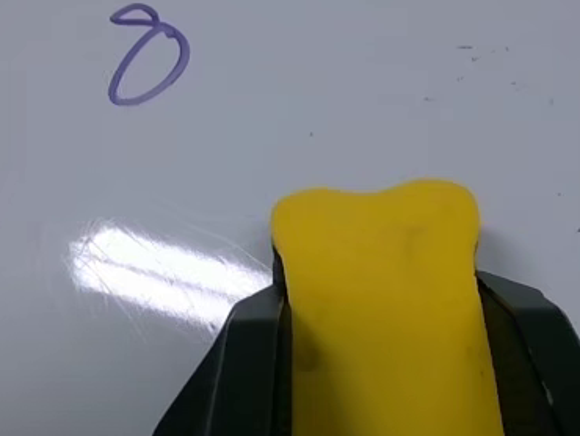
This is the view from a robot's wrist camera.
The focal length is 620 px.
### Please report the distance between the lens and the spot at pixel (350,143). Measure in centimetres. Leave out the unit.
12.5

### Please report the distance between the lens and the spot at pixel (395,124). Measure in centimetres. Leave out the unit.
12.4

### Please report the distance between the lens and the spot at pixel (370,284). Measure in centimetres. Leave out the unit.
9.4

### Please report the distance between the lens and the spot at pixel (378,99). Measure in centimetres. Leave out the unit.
12.7

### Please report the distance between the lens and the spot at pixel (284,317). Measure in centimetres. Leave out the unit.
8.8

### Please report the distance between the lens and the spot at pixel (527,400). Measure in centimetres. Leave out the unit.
7.2

